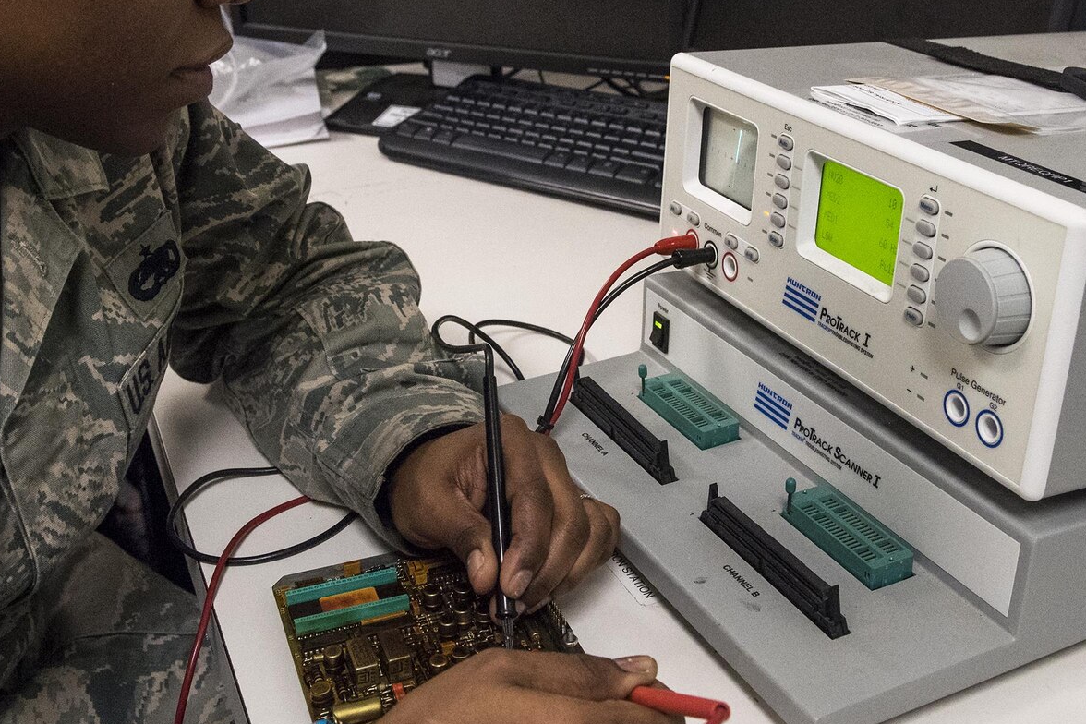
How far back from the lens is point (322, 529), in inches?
31.3 in
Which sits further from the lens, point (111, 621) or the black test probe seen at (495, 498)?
Point (111, 621)
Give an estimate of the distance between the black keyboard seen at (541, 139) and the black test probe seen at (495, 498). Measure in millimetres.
556 mm
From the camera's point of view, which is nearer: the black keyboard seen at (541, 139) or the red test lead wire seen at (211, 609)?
The red test lead wire
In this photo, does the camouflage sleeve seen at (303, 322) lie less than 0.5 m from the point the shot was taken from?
No
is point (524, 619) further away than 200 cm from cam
No
